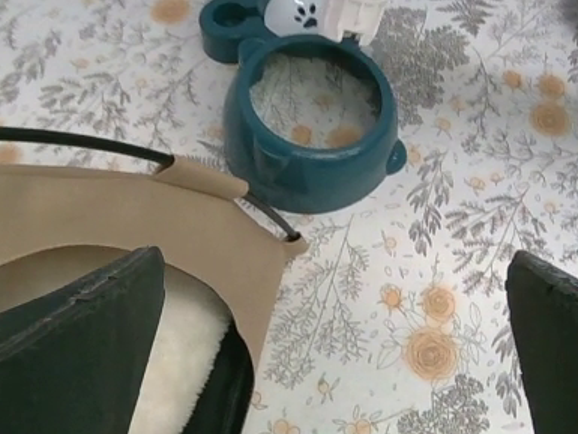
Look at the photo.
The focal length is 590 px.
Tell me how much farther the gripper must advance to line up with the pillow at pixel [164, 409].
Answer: 0.045 metres
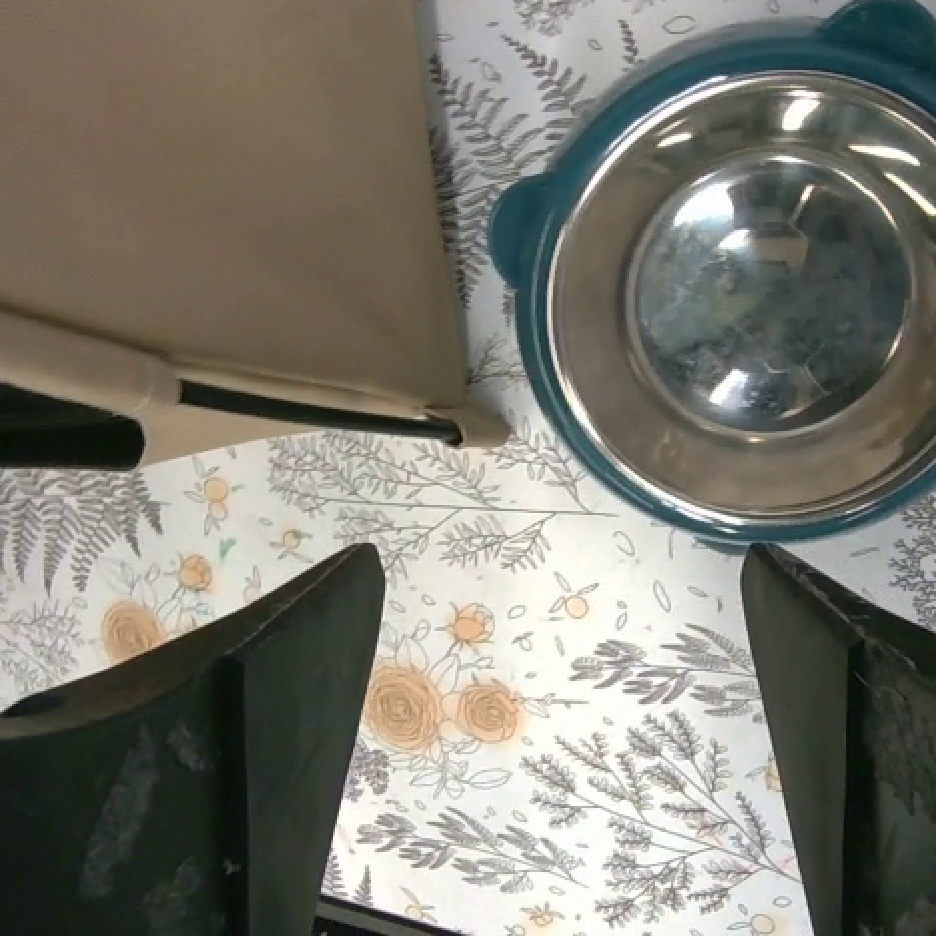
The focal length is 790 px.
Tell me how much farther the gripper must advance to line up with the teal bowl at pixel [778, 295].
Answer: 0.100 metres
